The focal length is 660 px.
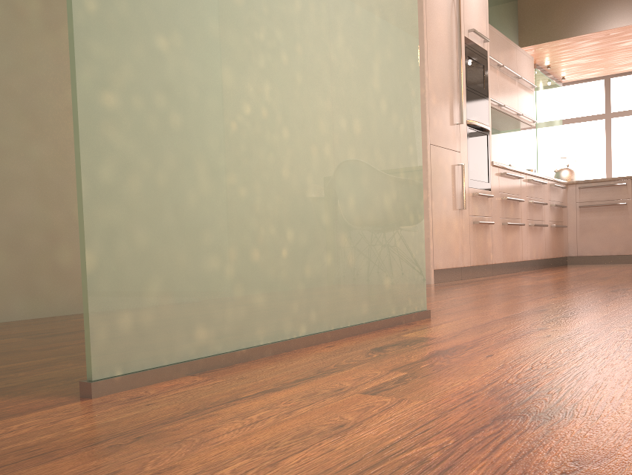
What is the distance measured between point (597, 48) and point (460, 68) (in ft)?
14.9

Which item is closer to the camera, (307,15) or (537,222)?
(307,15)

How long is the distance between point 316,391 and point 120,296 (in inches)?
15.1

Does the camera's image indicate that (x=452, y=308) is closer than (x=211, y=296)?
No

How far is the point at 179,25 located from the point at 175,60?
0.07 metres

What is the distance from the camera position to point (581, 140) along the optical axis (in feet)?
39.1

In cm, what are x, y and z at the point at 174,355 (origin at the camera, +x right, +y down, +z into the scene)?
(-27, 23, 124)

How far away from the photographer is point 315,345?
5.29 feet

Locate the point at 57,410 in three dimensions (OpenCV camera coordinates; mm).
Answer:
(-400, 267, 997)

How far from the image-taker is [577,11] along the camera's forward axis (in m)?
7.75

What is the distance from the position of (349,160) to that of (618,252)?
5872 millimetres

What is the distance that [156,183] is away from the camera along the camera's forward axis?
1231 millimetres

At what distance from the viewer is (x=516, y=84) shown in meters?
6.80

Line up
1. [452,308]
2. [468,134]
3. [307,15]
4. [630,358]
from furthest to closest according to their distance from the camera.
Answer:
[468,134] > [452,308] > [307,15] > [630,358]

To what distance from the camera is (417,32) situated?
218 cm

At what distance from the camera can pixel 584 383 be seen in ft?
3.45

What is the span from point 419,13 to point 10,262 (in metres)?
2.91

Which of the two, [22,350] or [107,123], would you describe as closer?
[107,123]

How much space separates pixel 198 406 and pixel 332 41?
1.10m

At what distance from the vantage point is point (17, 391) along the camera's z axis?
1.16 m

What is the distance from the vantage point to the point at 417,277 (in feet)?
6.94

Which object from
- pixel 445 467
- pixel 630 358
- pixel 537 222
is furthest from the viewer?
pixel 537 222

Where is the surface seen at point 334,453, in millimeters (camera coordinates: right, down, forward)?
(21, 245, 732)
